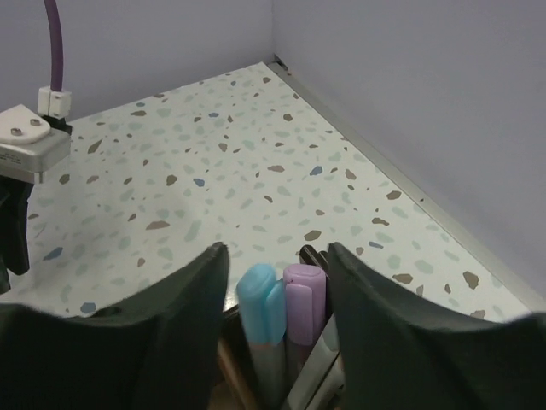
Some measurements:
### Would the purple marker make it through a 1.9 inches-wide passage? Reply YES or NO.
YES

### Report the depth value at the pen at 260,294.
around 6.1 inches

